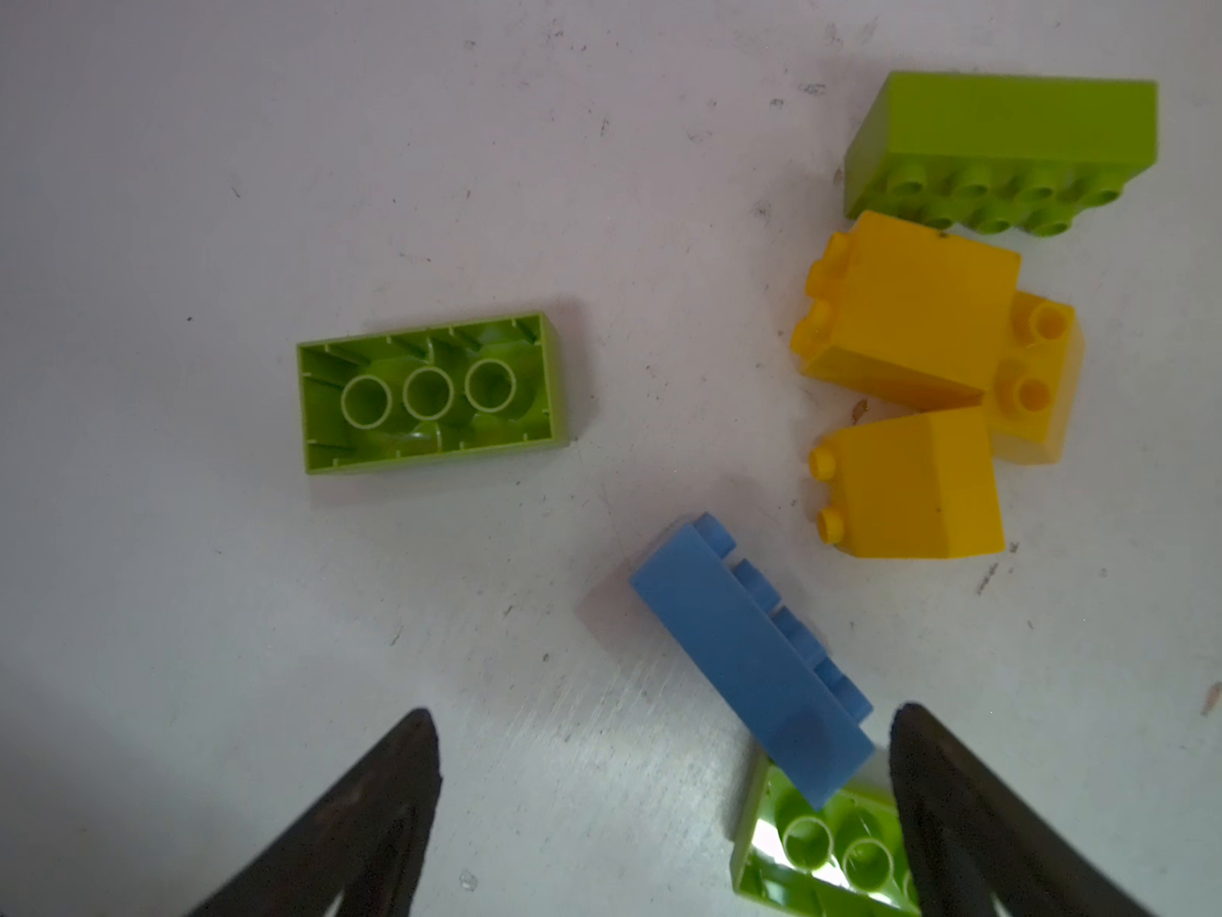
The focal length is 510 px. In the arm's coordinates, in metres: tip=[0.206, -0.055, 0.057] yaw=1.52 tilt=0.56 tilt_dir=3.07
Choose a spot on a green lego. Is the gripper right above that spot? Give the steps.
Green lego: pixel (815, 849)
Spot straight below the gripper: (649, 658)
Error right in the picture ≈ 0.043 m
Error up in the picture ≈ -0.043 m
Picture right, in the arm's axes = (cos(yaw), sin(yaw)) = (cos(1.52), sin(1.52)) = (0.051, 0.999)
Picture up, in the arm's axes = (-sin(yaw), cos(yaw)) = (-0.999, 0.051)
Move = error right · picture right + error up · picture up = 0.043 · (0.051, 0.999) + (-0.043) · (-0.999, 0.051) = (0.045, 0.041) m
New position = tip + move = (0.206, -0.055) + (0.045, 0.041) = (0.251, -0.014) m
Length of the move = √(0.045² + 0.041²) = 0.061 m
Lined up (within 0.02 m)? 0.061 ≥ 0.02, so no
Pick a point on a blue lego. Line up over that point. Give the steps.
Blue lego: pixel (752, 667)
Spot straight below the gripper: (649, 658)
Error right in the picture ≈ 0.024 m
Error up in the picture ≈ 0.006 m
Picture right, in the arm's axes = (cos(yaw), sin(yaw)) = (cos(1.52), sin(1.52)) = (0.051, 0.999)
Picture up, in the arm's axes = (-sin(yaw), cos(yaw)) = (-0.999, 0.051)
Move = error right · picture right + error up · picture up = 0.024 · (0.051, 0.999) + 0.006 · (-0.999, 0.051) = (-0.005, 0.024) m
New position = tip + move = (0.206, -0.055) + (-0.005, 0.024) = (0.201, -0.031) m
Length of the move = √((-0.005)² + 0.024²) = 0.025 m
Lined up before the move (within 0.02 m)? 0.025 ≥ 0.02, so no
